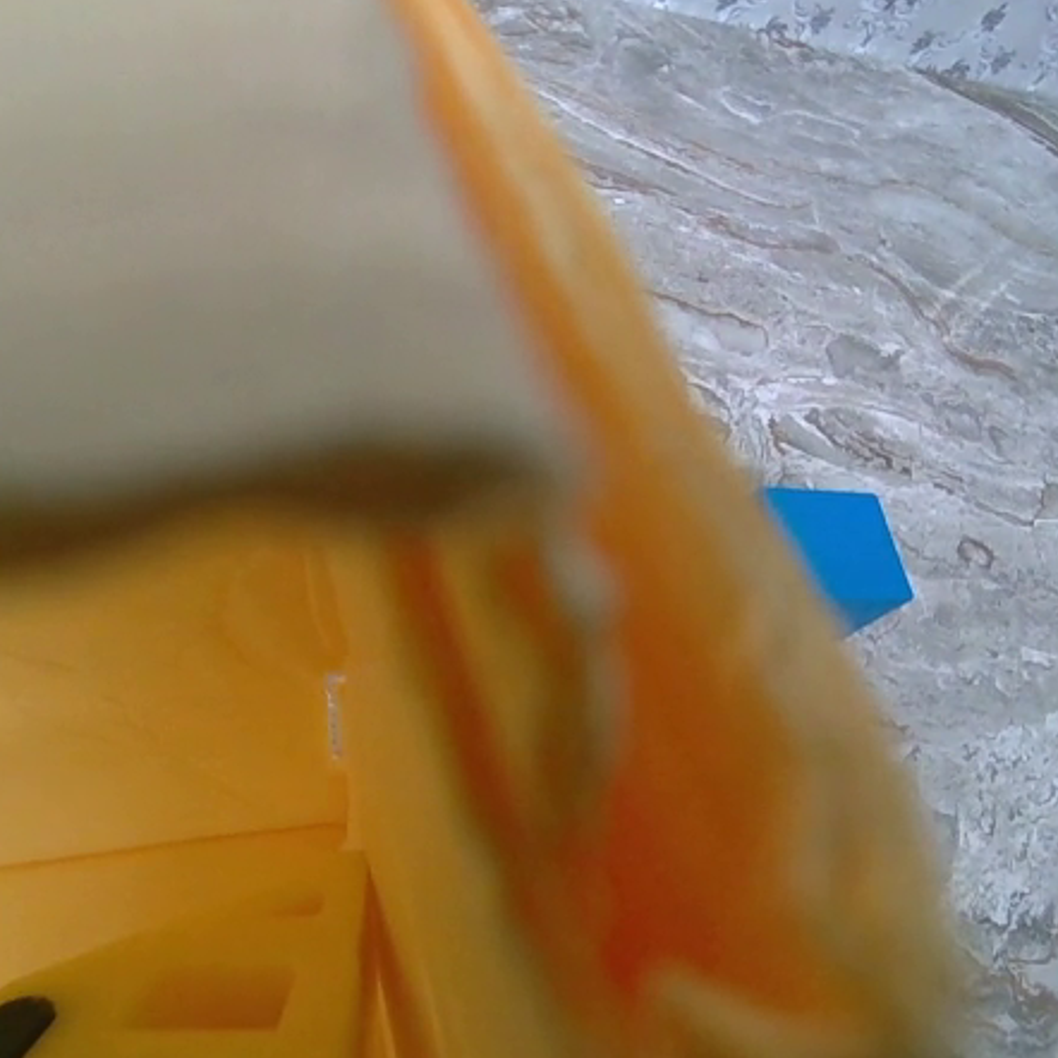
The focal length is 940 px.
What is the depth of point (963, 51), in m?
0.473
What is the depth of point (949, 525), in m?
0.304
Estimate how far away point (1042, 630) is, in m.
0.293
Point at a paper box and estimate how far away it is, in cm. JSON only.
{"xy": [20, 712], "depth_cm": 13.5}
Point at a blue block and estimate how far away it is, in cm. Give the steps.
Location: (836, 558)
Edge pixels: (816, 489), (889, 613)
Size in the image = √((889 - 816)² + (613 - 489)²) = 144 px
Actual size ≈ 3.7 cm
Depth = focal length × actual size / size in the image = 940 × 3.7 / 144 = 24.2 cm
